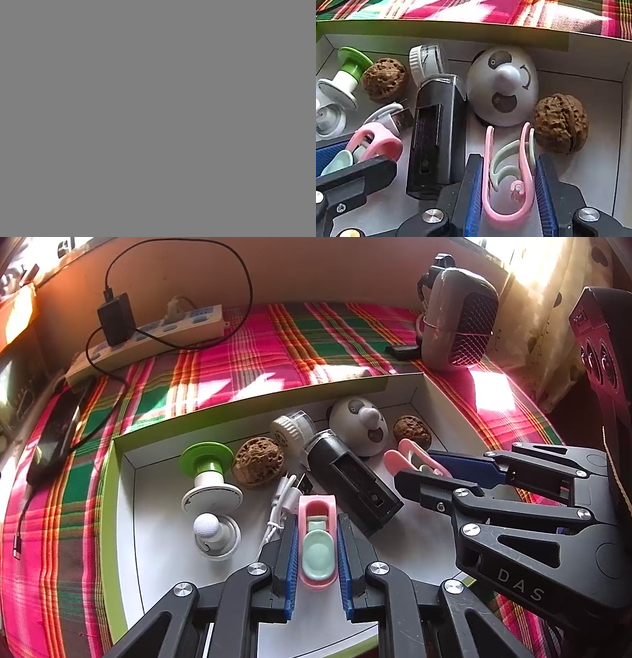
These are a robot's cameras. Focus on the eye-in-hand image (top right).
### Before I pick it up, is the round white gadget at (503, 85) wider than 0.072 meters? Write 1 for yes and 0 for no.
0

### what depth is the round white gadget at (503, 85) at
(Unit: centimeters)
I'd say 14.2 centimeters.

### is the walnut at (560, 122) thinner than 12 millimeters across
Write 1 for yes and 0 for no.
0

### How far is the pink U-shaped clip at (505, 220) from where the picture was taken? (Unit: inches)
About 4.0 inches from the camera.

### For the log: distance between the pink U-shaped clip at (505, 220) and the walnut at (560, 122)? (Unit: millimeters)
Roughly 50 millimeters.

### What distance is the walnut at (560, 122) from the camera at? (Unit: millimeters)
Depth: 125 millimeters.

